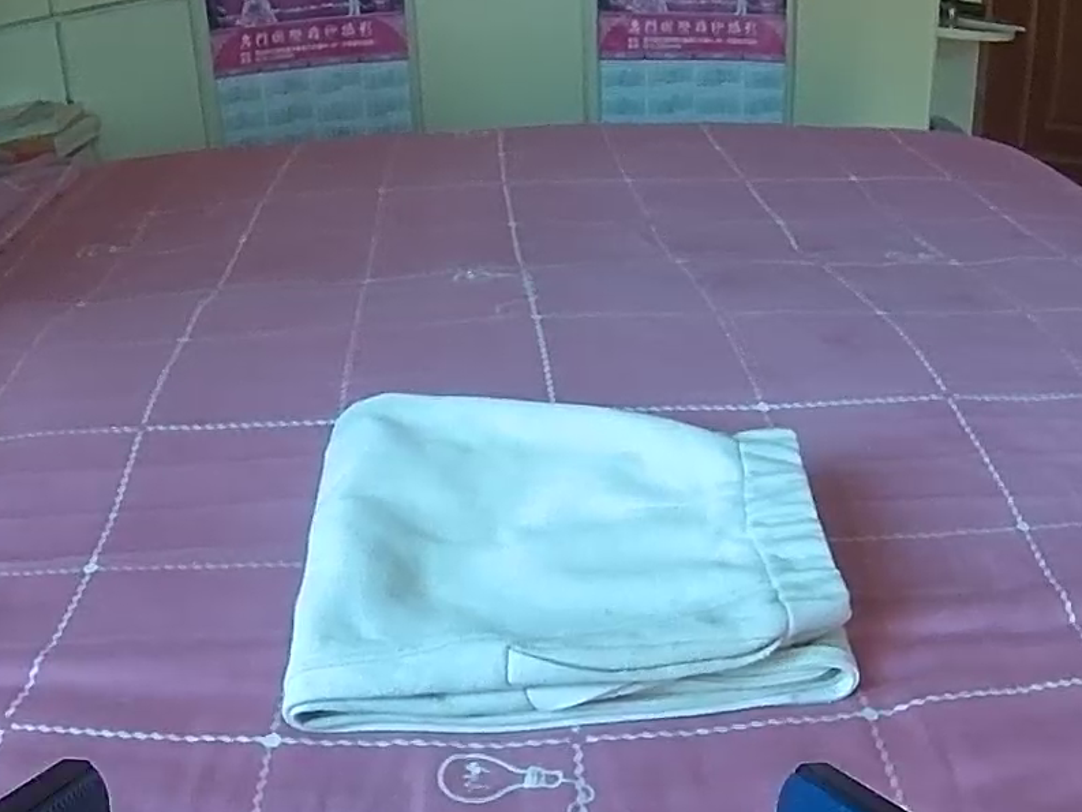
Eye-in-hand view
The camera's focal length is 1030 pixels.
Can I get the width of the folded white pants in centimetres?
Answer:
28.4 centimeters
Between the pink bedsheet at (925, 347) and the folded white pants, which is nearer the lens?
Answer:
the folded white pants
